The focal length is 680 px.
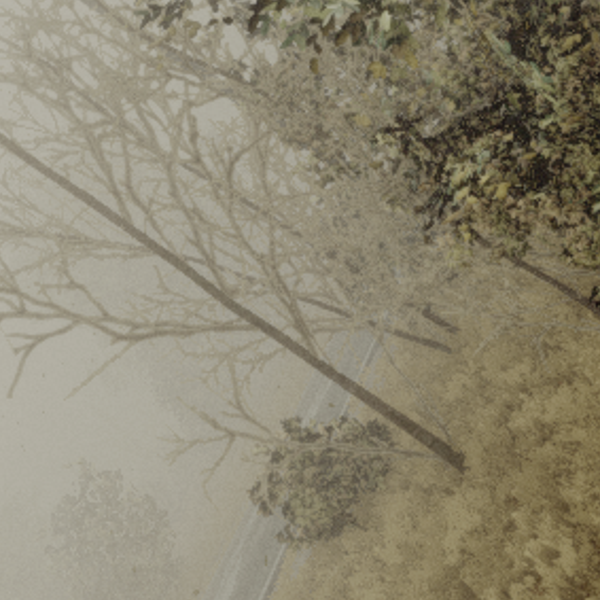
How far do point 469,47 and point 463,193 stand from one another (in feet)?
5.86

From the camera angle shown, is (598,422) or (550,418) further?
(550,418)

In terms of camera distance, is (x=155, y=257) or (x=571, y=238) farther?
(x=155, y=257)

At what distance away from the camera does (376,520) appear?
11.2 meters

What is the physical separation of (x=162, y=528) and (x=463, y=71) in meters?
22.8

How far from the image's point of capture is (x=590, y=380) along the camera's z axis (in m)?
7.93

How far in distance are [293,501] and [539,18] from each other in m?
7.87

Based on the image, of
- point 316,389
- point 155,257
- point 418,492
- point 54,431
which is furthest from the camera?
point 54,431

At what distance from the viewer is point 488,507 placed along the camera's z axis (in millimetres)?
8300

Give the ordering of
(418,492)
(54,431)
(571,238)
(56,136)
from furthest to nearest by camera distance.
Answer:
(54,431) > (56,136) > (418,492) > (571,238)

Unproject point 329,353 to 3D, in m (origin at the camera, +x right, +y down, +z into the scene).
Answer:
(0.96, 1.51, 23.78)

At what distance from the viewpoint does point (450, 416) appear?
10642 millimetres

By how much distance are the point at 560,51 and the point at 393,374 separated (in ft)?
28.4

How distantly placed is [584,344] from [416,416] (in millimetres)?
4333

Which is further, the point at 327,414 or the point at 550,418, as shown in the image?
the point at 327,414

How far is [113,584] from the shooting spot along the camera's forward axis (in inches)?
1042

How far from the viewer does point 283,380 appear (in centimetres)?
3180

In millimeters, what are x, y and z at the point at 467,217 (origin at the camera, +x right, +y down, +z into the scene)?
(1411, -742, 5761)

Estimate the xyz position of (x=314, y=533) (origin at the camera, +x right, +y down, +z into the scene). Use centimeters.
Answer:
(21, 350, 1191)

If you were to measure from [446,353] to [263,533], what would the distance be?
850 centimetres

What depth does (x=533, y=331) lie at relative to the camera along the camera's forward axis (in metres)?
9.65
